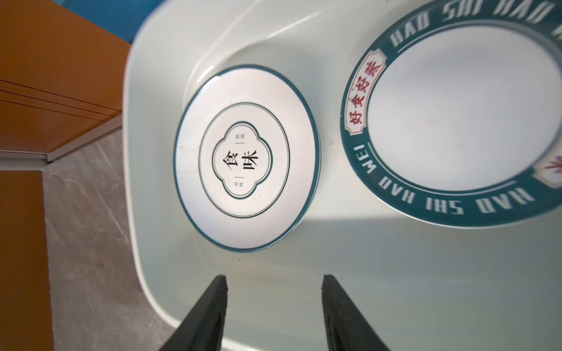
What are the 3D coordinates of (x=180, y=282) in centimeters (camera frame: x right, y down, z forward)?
(-12.5, 12.4, 24.7)

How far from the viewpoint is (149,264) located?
23.6 cm

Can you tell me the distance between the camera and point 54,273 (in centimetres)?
52.3

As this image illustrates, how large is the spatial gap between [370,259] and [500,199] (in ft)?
0.370

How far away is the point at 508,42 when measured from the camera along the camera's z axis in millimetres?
159

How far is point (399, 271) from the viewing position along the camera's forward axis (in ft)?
0.665

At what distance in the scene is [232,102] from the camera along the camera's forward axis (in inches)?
9.74

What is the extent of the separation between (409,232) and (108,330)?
59.6 centimetres

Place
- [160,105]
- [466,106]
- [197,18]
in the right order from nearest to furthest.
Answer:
[466,106]
[197,18]
[160,105]

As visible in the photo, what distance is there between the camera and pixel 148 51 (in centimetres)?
23.6

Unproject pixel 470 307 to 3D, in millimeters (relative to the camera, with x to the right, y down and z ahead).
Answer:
(166, 109, 185)

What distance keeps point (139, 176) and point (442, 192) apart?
1.068 feet

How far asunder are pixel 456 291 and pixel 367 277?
0.073 meters

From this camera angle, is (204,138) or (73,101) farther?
(73,101)

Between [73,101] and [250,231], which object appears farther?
[73,101]

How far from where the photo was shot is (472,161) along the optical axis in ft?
0.568

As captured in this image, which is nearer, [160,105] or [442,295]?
[442,295]

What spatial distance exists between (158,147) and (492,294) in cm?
38.0

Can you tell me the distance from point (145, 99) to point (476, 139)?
1.158 ft

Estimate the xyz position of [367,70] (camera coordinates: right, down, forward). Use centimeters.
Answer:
(8.4, -9.6, 19.7)

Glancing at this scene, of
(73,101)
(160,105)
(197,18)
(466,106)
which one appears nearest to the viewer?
(466,106)

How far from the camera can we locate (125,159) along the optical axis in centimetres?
23.9

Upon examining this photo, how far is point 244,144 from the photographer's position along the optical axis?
0.800ft
